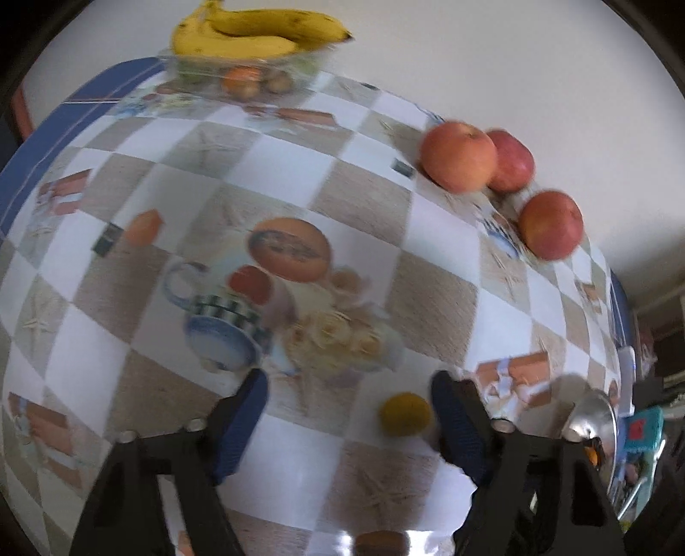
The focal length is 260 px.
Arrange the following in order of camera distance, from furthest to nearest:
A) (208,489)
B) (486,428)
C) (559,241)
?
(559,241) > (486,428) > (208,489)

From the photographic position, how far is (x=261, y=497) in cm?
10.4

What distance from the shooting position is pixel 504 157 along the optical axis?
0.203 meters

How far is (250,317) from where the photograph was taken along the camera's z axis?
135mm

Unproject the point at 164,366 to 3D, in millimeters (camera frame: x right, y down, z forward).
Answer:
(-97, 35, 113)

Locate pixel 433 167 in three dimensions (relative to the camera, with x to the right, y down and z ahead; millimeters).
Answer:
(73, -113, 193)

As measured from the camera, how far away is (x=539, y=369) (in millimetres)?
174

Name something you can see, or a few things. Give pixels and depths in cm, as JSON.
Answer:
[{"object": "small round yellow fruit", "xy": [405, 414], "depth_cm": 12.1}]

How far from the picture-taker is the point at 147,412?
0.101 meters

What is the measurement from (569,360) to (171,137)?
1.388 feet

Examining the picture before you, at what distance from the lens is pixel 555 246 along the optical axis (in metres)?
0.196

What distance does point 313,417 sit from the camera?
0.419 feet

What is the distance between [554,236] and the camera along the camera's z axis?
0.624ft

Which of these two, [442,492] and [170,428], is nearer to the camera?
[170,428]

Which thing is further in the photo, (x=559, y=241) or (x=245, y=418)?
(x=559, y=241)

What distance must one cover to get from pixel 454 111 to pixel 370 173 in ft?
0.666

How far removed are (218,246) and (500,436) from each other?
164 mm

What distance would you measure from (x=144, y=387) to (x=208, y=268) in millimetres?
78
